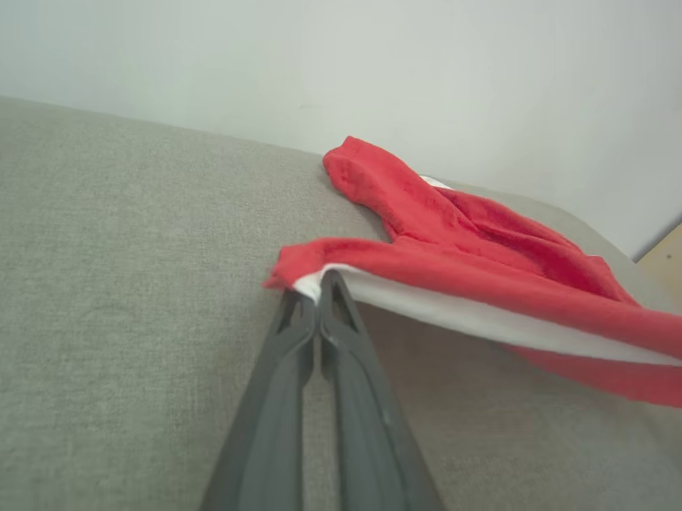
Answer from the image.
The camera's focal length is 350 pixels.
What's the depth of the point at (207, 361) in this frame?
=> approximately 157 millimetres
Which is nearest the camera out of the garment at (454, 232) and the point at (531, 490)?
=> the point at (531, 490)
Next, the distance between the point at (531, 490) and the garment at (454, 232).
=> approximately 201 millimetres
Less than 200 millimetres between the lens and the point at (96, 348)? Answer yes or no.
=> yes
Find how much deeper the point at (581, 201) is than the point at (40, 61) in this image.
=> approximately 529 millimetres
